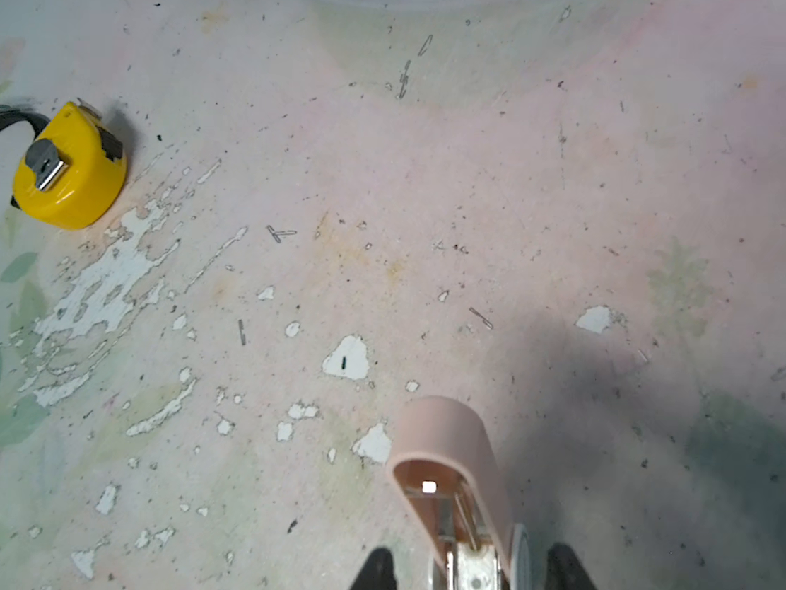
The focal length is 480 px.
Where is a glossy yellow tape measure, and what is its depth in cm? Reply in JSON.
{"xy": [72, 170], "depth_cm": 25.3}
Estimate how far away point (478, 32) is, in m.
0.231
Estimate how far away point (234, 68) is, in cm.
27.4
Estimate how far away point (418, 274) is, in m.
0.202
